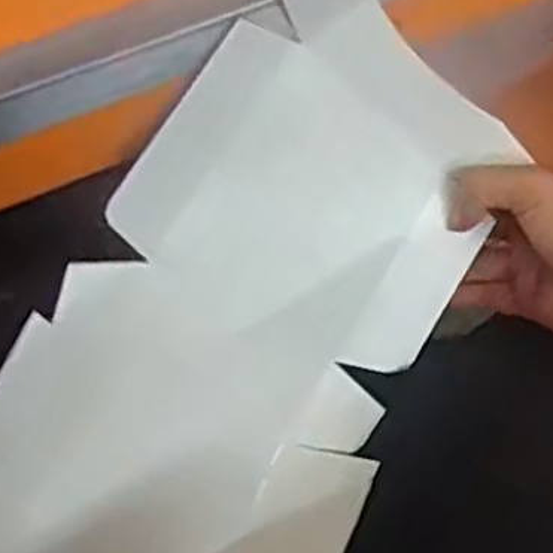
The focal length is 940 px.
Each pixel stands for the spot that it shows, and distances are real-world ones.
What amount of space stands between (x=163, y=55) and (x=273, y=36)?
43mm

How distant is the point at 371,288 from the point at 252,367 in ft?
0.231

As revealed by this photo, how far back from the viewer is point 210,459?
434 mm

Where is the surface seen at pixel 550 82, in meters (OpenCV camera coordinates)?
(0.327, -0.232, 1.118)

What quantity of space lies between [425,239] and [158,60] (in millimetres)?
160

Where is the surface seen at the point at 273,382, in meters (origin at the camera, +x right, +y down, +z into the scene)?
(-0.001, 0.050, 0.446)

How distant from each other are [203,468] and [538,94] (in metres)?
0.832

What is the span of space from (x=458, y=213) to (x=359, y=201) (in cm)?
5.0

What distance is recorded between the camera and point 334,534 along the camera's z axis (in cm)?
44.0

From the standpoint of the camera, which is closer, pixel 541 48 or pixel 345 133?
pixel 345 133

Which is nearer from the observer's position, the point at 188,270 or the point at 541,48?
the point at 188,270

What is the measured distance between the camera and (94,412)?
408 millimetres

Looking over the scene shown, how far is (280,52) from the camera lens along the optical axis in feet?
1.267

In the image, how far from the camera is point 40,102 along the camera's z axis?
1.179 feet

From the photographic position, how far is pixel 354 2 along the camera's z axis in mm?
385

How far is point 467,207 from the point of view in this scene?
0.451 m

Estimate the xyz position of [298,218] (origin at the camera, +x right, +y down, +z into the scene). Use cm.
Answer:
(1.1, -2.6, 43.3)

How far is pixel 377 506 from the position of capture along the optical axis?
0.439 m

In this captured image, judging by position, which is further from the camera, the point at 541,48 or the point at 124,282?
the point at 541,48

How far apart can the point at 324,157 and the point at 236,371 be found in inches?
4.14

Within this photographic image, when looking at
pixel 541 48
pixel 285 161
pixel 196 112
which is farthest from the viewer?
pixel 541 48

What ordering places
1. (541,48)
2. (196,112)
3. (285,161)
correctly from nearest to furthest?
(196,112) → (285,161) → (541,48)

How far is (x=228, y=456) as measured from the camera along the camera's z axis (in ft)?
1.435
